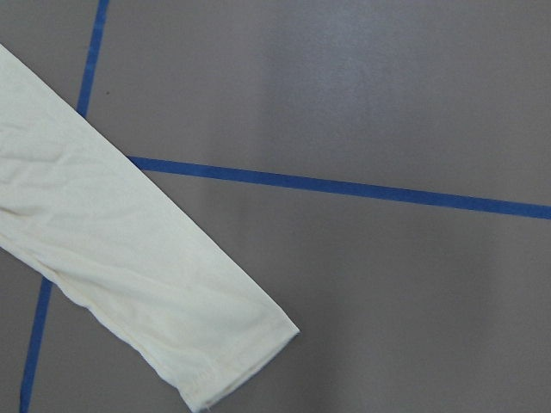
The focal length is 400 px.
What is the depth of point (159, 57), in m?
0.340
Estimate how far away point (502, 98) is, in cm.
31.0
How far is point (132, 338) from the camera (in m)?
0.313
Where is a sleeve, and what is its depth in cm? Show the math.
Position in the image: (84, 218)
Opposite edges: (59, 286), (153, 184)
Span in the image = √((153 - 59)² + (286 - 184)²) = 139 px
Physical span ≈ 11.2 cm
Distance from the camera = focal length × physical span / span in the image = 400 × 11.2 / 139 = 32.2 cm
